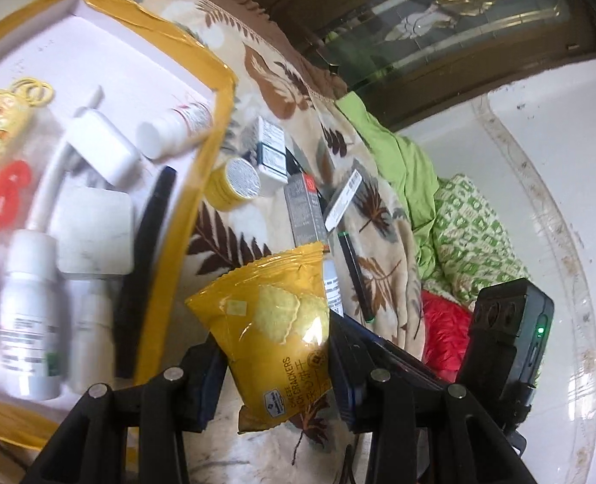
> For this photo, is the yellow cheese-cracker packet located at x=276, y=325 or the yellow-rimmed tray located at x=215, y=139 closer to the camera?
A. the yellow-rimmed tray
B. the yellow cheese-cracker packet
B
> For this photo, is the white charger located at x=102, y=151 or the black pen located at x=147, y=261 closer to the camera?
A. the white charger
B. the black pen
A
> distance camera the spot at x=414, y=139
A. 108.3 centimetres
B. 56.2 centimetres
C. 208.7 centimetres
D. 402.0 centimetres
A
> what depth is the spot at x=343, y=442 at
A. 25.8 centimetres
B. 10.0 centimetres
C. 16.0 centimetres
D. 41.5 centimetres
A
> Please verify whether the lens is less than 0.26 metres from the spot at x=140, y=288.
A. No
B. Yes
B
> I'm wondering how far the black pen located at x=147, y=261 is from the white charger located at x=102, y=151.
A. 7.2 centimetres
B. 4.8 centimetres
A
